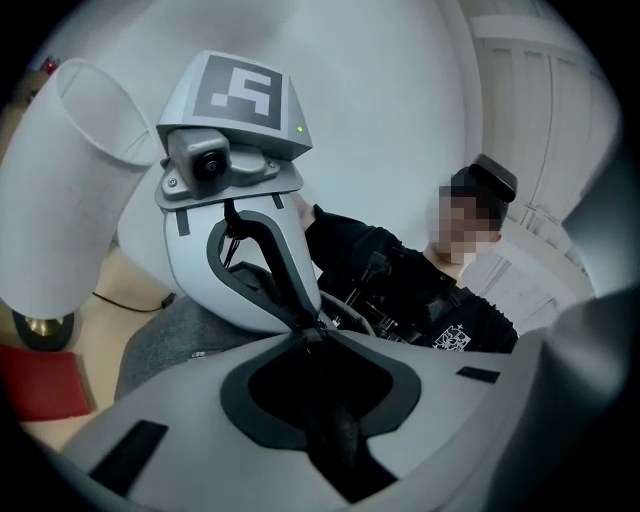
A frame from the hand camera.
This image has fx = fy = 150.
- How much distance separates the camera from pixel (314,310)? Tell me briefly.
- The range from the camera to pixel (314,310) is 12.3 cm.
- Estimate the depth separation of pixel (404,135) relative to pixel (285,252). Tell me briefly.
- Relative to the camera, pixel (404,135) is deeper than pixel (285,252) by 35.6 cm.
- Checking: how far is pixel (333,198) from my camera right now? Tell me briefly.
- Along the camera's viewing axis, pixel (333,198) is 53.6 cm out.
